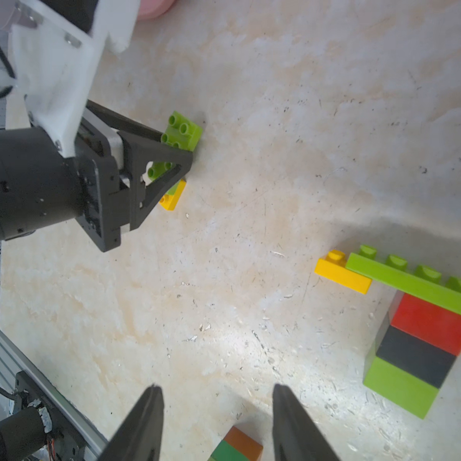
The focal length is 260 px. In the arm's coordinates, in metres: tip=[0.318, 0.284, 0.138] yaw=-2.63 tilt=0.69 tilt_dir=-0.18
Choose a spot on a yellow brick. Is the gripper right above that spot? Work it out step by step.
Yellow brick: at (330, 264)
Going straight down, the gripper lands at: (307, 308)
Offset right in the image ~ 0.021 m
Offset up in the image ~ 0.037 m
Image right, in the arm's axes = (cos(yaw), sin(yaw)) = (cos(-2.63), sin(-2.63)) = (-0.872, -0.490)
Image up, in the arm's axes = (-sin(yaw), cos(yaw)) = (0.490, -0.872)
Move = offset right * image right + offset up * image up = 0.021 * (-0.872, -0.490) + 0.037 * (0.490, -0.872) = (0.000, -0.043) m
Goal = tip + move = (0.318, 0.284) + (0.000, -0.043) = (0.318, 0.241) m
Length of the move = sqrt(0.000**2 + (-0.043)**2) = 0.043 m
Lined up (within 0.02 m)? 0.043 >= 0.02, so no
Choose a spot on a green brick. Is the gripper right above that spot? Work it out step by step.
Green brick: at (397, 385)
Going straight down, the gripper lands at: (307, 308)
Offset right in the image ~ 0.058 m
Offset up in the image ~ -0.026 m
Image right, in the arm's axes = (cos(yaw), sin(yaw)) = (cos(-2.63), sin(-2.63)) = (-0.872, -0.490)
Image up, in the arm's axes = (-sin(yaw), cos(yaw)) = (0.490, -0.872)
Move = offset right * image right + offset up * image up = 0.058 * (-0.872, -0.490) + (-0.026) * (0.490, -0.872) = (-0.063, -0.006) m
Goal = tip + move = (0.318, 0.284) + (-0.063, -0.006) = (0.255, 0.278) m
Length of the move = sqrt((-0.063)**2 + (-0.006)**2) = 0.063 m
Lined up (within 0.02 m)? 0.063 >= 0.02, so no
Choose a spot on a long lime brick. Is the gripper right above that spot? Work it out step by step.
Long lime brick: at (453, 296)
Going straight down, the gripper lands at: (307, 308)
Offset right in the image ~ 0.080 m
Offset up in the image ~ 0.025 m
Image right, in the arm's axes = (cos(yaw), sin(yaw)) = (cos(-2.63), sin(-2.63)) = (-0.872, -0.490)
Image up, in the arm's axes = (-sin(yaw), cos(yaw)) = (0.490, -0.872)
Move = offset right * image right + offset up * image up = 0.080 * (-0.872, -0.490) + 0.025 * (0.490, -0.872) = (-0.058, -0.061) m
Goal = tip + move = (0.318, 0.284) + (-0.058, -0.061) = (0.260, 0.223) m
Length of the move = sqrt((-0.058)**2 + (-0.061)**2) = 0.084 m
Lined up (within 0.02 m)? 0.084 >= 0.02, so no
